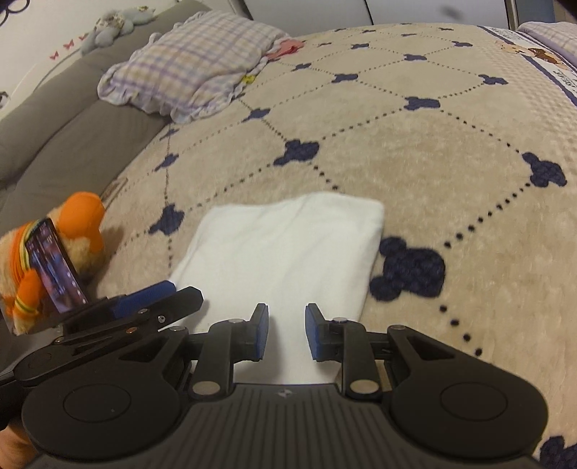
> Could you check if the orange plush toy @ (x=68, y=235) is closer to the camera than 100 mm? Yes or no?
No
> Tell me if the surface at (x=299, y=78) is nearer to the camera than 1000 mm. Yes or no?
Yes
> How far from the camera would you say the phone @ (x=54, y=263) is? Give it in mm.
Approximately 266 mm
